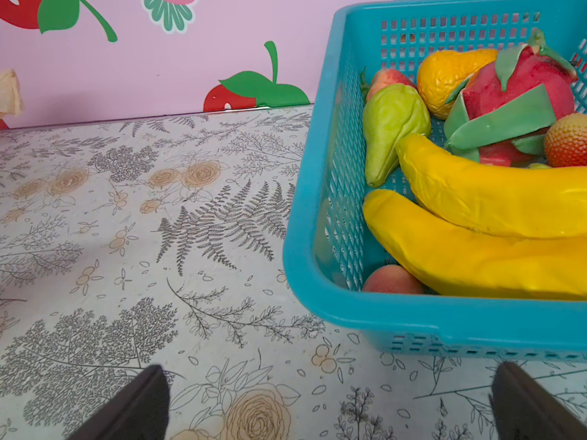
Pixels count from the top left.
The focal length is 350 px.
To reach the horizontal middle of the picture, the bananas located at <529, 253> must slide left.
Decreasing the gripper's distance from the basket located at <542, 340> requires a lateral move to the right.
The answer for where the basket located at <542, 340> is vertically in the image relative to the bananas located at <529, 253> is down.
